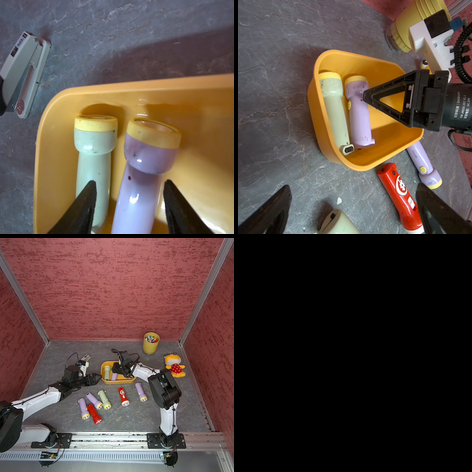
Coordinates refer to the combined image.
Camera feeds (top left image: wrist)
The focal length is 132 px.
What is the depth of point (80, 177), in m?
0.14
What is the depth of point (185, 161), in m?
0.12
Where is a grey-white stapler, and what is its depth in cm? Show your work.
Location: (16, 74)
Endpoints: (3, 114), (32, 33)
Size in pixels = sqrt((32 - 3)^2 + (114 - 33)^2) = 86 px
True size ≈ 14.2 cm
Depth = focal length * true size / size in pixels = 132 * 14.2 / 86 = 21.8 cm
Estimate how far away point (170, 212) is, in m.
0.09
